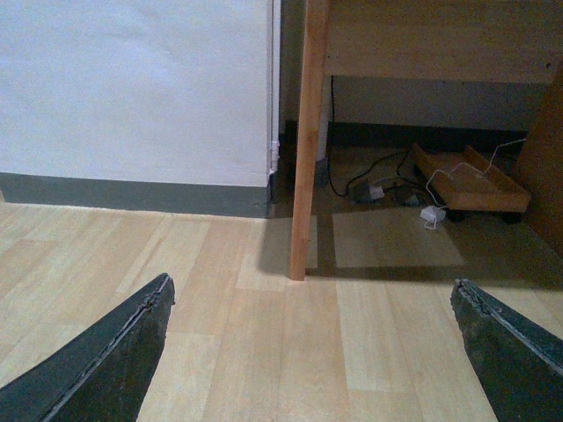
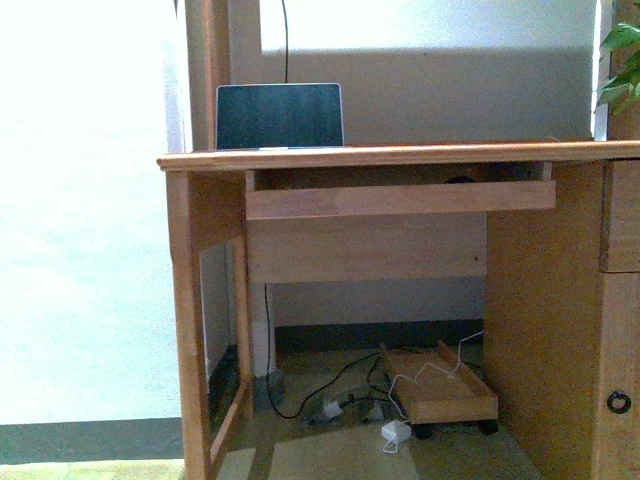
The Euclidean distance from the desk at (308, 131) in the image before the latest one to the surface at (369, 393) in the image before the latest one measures fifty centimetres.
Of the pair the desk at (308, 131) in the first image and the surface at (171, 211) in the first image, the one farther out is the surface at (171, 211) in the first image.
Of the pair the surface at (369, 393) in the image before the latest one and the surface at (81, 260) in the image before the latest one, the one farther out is the surface at (81, 260) in the image before the latest one.
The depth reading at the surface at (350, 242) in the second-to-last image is one hundred one centimetres.
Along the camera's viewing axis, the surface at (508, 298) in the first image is eighty-five centimetres out.
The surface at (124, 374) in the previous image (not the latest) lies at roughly eight centimetres from the camera.
